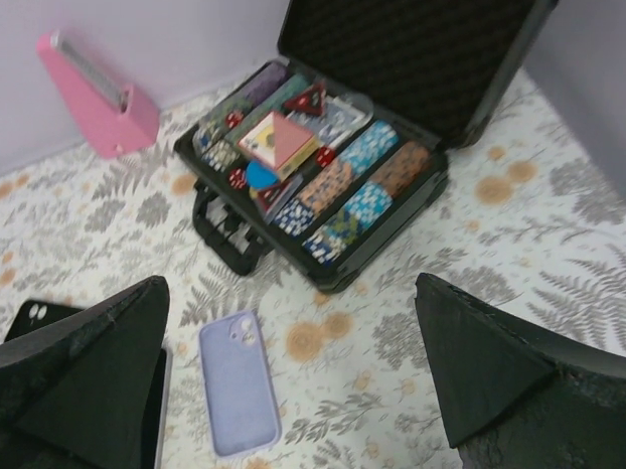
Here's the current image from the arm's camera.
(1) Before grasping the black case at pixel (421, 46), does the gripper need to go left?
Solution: No
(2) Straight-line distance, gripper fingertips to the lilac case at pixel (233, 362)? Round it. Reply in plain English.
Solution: The lilac case at pixel (233, 362) lies roughly 38 centimeters from the fingertips.
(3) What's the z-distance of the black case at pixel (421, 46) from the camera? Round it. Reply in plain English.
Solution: The distance from the camera to the black case at pixel (421, 46) is 50 centimeters.
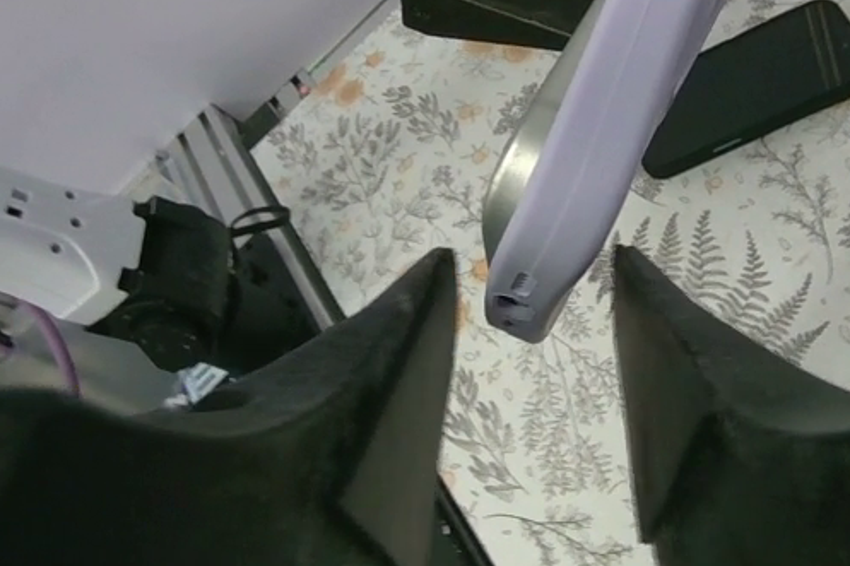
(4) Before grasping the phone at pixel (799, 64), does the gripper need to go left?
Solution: No
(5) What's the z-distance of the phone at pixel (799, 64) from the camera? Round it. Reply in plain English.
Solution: The distance from the camera to the phone at pixel (799, 64) is 45 centimeters.
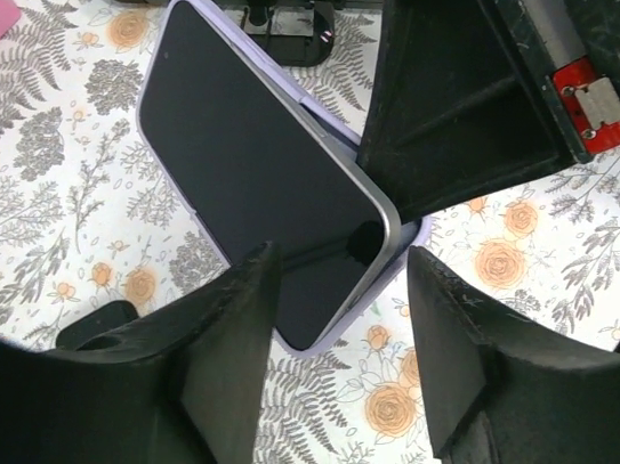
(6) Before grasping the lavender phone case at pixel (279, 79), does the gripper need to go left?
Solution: Yes
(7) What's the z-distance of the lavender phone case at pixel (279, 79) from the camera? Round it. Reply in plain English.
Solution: The distance from the camera to the lavender phone case at pixel (279, 79) is 18 centimeters.
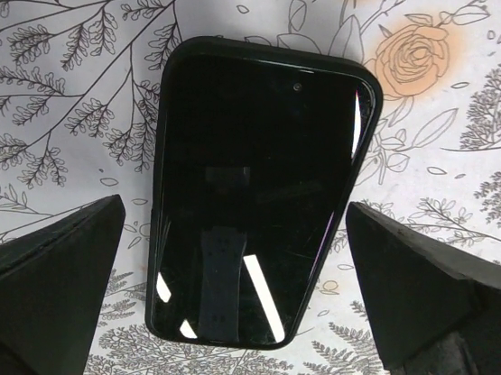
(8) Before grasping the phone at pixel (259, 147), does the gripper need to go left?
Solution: No
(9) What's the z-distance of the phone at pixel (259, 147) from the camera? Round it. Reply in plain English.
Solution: The distance from the camera to the phone at pixel (259, 147) is 14 centimeters.
